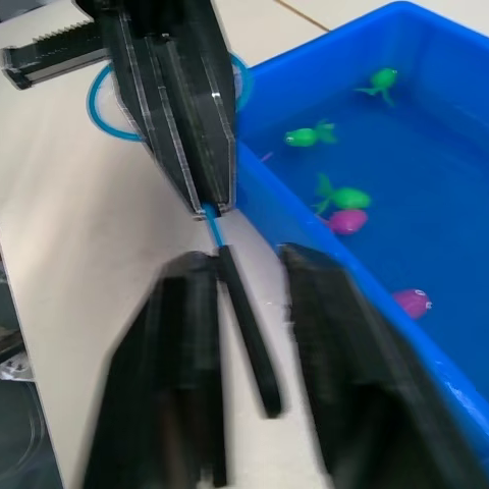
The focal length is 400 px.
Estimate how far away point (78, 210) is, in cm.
31.4
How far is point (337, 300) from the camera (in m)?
0.071
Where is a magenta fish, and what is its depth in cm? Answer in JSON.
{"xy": [415, 303], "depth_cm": 21.1}
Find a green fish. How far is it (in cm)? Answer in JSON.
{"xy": [383, 78], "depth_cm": 31.0}
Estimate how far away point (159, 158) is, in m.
0.105
